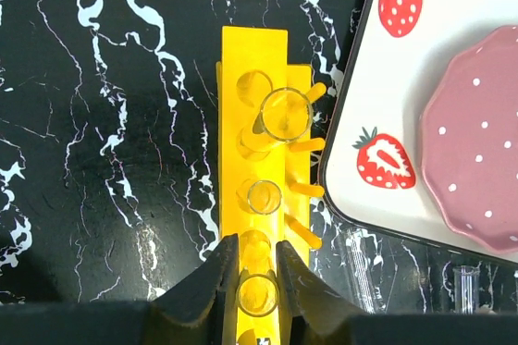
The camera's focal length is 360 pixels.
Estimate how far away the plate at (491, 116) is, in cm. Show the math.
Actual size ≈ 18.3 cm
Edges: (490, 34), (490, 250)
Apparent size = 250 - 34 = 216 px
Depth = focal length × actual size / apparent size = 360 × 18.3 / 216 = 30.5 cm
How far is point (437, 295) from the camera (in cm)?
34.2
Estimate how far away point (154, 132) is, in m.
0.295
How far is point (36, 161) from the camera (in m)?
0.286
